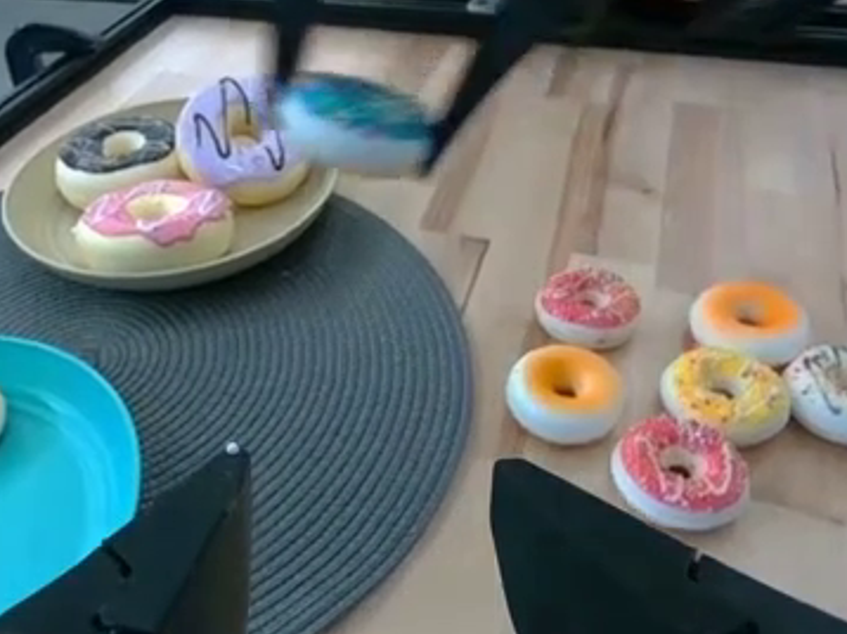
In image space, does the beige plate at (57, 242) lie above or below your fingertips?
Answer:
above
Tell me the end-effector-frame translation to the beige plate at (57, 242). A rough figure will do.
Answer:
left by 157 millimetres; down by 34 millimetres; forward by 337 millimetres
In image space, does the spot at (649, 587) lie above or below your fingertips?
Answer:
below
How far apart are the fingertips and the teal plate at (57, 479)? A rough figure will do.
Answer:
approx. 243 millimetres
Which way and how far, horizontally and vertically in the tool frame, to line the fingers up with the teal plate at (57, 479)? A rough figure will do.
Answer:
left by 117 millimetres; down by 103 millimetres
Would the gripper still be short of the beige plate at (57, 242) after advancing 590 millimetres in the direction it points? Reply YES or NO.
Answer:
NO
